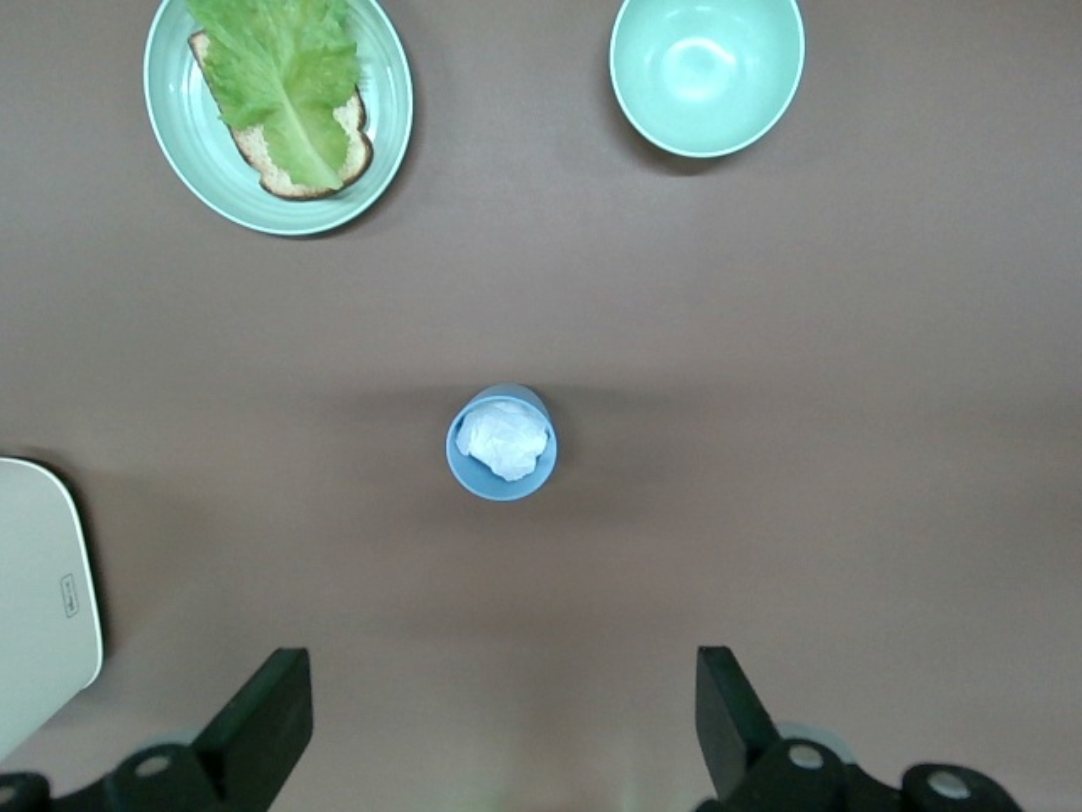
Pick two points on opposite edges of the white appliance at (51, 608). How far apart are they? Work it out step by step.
Physical size ≈ 20.8 cm
Opposite edges: (51, 472), (51, 716)
Apparent size = 716 - 472 = 244 px
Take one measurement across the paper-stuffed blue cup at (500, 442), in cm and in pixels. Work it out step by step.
Physical size ≈ 8.4 cm
Opposite edges: (447, 442), (557, 442)
Apparent size = 557 - 447 = 110 px
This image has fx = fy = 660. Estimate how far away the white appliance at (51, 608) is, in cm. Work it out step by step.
Distance from the camera = focal length × physical size / apparent size = 660 × 20.8 / 244 = 56.3 cm
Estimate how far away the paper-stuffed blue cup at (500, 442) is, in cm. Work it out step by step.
Distance from the camera = focal length × physical size / apparent size = 660 × 8.4 / 110 = 50.4 cm
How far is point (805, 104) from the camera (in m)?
0.51
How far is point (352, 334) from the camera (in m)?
0.55
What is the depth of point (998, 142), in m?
0.52
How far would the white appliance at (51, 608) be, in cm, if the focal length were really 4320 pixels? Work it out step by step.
Distance from the camera = focal length × physical size / apparent size = 4320 × 20.8 / 244 = 368.3 cm
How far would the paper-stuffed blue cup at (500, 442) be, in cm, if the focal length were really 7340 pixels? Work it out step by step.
Distance from the camera = focal length × physical size / apparent size = 7340 × 8.4 / 110 = 560.5 cm
